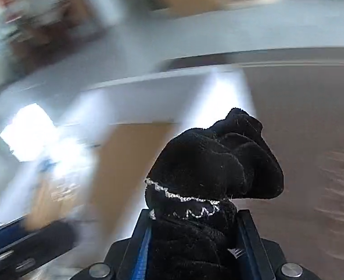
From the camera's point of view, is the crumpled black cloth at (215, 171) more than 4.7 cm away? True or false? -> True.
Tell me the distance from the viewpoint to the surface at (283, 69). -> About 21 in.
